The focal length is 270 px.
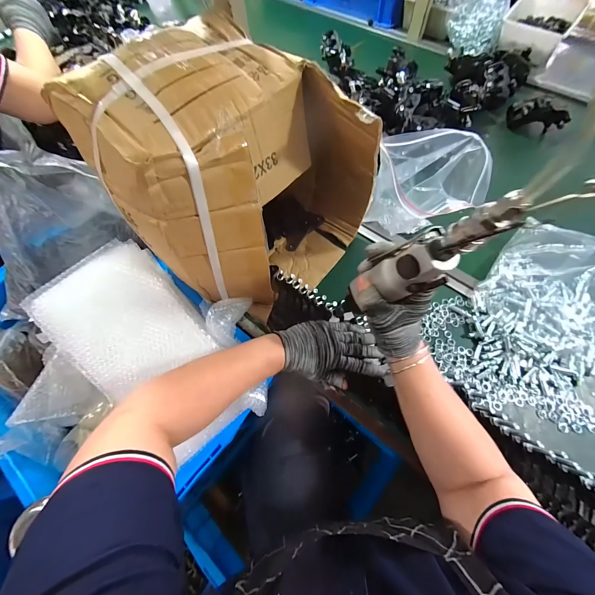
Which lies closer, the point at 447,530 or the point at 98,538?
the point at 98,538

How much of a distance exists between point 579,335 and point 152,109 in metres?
0.644

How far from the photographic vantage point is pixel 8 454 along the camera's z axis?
0.401 meters

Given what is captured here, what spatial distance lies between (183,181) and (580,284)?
22.94 inches

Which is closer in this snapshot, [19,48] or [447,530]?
[447,530]

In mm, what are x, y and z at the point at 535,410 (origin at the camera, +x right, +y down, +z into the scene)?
(362, 170, 418)

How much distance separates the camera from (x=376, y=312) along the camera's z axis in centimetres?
29.3

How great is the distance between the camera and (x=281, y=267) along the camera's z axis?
527 mm

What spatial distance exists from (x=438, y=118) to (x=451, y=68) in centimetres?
21.4

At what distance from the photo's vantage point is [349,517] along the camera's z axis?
14.78 inches

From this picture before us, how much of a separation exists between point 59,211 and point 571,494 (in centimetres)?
74.3

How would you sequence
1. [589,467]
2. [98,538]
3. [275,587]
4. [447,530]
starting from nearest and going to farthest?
1. [98,538]
2. [275,587]
3. [447,530]
4. [589,467]

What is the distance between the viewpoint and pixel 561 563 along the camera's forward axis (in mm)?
212

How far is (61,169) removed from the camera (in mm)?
306

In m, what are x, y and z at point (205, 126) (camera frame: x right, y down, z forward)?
(-0.092, -0.171, 0.270)

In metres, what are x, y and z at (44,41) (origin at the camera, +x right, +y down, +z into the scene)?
(-0.579, -0.585, 0.618)

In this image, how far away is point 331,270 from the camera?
52.5 centimetres

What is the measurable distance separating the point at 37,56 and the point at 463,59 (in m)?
1.002

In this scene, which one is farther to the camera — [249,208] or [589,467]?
[589,467]

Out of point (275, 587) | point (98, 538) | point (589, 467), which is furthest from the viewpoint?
point (589, 467)

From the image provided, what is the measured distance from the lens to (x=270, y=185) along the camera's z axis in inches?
14.36

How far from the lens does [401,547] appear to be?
0.238 meters

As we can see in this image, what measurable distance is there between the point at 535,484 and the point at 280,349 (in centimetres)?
38.8
